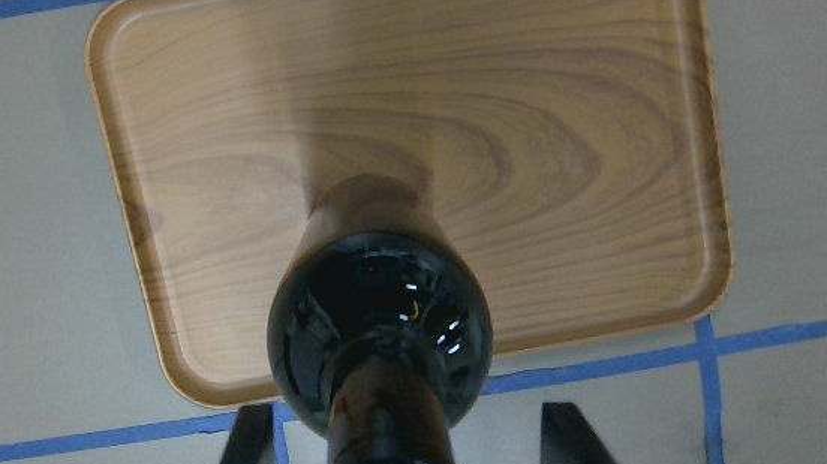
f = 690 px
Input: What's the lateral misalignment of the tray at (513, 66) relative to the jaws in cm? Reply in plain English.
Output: I'd say 7.1 cm to the right.
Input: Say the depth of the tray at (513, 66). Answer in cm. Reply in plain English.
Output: Around 35.9 cm.
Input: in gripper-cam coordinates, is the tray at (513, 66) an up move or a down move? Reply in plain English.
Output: Head up to aim at the tray at (513, 66).
